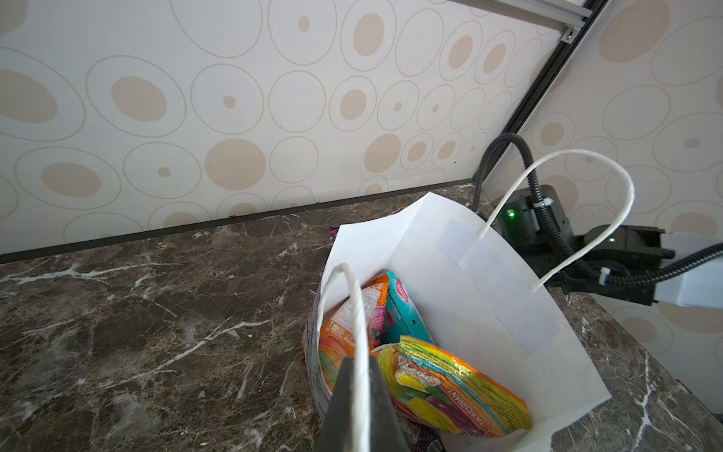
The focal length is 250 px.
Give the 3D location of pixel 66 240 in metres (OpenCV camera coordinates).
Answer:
(-0.487, 0.024, 0.419)

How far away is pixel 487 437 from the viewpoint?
203 mm

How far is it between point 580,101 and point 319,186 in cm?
68.5

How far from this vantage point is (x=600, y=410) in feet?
1.424

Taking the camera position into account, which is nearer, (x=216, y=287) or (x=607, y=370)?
(x=216, y=287)

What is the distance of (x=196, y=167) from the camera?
444 mm

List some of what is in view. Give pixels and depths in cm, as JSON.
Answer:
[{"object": "paper bag", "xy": [430, 289], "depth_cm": 30.7}, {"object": "yellow-red pouch", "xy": [461, 387], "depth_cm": 18.9}]

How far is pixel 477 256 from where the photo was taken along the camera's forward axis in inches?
9.98

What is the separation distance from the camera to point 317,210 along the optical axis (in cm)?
58.5

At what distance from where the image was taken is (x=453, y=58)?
528 mm

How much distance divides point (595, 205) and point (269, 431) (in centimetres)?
83.9

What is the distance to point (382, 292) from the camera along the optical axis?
0.315 meters

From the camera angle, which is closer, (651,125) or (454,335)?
(454,335)

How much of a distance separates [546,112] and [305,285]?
774 mm

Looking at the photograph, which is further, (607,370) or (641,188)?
(641,188)

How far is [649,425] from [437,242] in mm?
546

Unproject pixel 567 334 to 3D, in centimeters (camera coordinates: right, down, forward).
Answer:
(15.3, 7.5, 18.5)

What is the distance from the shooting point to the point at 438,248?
28.2 cm
